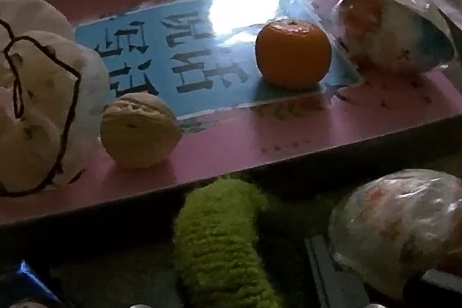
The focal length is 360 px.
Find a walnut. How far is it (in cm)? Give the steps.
Pixel: (141, 131)
Edges: (125, 94), (153, 166)
Span in the image = √((153 − 125)² + (166 − 94)²) = 77 px
True span ≈ 3.2 cm
Distance = focal length × true span ÷ span in the image = 360 × 3.2 ÷ 77 = 15.0 cm
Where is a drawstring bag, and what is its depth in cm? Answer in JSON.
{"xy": [17, 85], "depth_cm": 13.7}
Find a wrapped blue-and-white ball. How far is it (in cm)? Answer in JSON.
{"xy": [393, 35], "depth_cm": 17.2}
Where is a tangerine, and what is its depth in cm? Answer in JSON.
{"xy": [294, 55], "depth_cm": 17.2}
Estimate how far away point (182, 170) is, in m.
0.156
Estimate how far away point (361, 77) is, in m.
0.200
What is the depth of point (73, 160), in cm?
13.6
